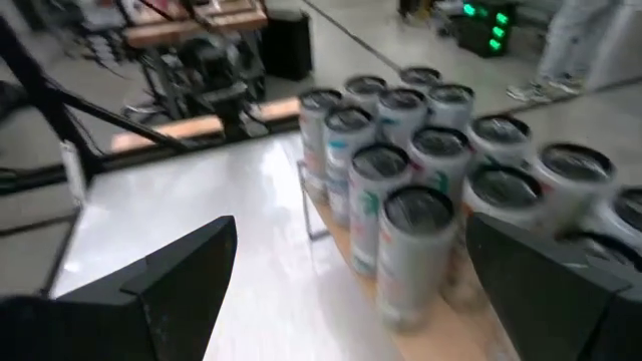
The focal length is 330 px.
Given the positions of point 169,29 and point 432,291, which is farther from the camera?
point 169,29

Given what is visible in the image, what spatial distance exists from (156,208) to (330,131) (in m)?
0.55

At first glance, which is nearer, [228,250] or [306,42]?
[228,250]

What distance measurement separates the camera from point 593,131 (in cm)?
222.8

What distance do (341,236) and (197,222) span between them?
38.1 cm

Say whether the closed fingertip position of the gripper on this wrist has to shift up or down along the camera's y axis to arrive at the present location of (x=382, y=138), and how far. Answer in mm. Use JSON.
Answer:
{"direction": "up", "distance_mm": 69}

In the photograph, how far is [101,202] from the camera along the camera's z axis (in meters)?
0.75

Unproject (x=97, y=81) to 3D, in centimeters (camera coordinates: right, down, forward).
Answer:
(-227.0, -101.6, 329.9)

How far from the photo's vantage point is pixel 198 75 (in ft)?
2.15

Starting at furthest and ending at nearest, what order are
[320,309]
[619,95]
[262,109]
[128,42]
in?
1. [619,95]
2. [128,42]
3. [262,109]
4. [320,309]

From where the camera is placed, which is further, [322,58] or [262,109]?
[322,58]

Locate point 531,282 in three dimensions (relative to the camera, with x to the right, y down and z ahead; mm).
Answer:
(51, 24, 77)

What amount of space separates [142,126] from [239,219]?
38.0cm

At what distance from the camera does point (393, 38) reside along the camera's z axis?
387.3cm

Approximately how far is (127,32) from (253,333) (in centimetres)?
215.3

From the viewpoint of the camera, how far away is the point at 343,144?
13.50 inches

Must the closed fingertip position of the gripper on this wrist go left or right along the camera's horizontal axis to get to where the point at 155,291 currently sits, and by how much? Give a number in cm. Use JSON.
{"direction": "left", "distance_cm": 4.3}

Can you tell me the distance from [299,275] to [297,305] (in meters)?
0.06

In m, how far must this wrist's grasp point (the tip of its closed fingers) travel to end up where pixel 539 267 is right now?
0.05

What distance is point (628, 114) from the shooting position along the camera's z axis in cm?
235.2

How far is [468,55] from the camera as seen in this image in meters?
3.34

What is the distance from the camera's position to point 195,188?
76.7cm

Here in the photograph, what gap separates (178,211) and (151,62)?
1.95 metres

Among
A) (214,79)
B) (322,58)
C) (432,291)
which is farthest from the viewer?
(322,58)

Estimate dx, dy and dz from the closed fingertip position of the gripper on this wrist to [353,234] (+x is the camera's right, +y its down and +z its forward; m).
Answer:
(0.025, 0.037, 0.229)

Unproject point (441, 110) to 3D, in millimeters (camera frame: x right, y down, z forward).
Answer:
(141, -80, 371)

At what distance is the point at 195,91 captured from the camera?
2.025 feet
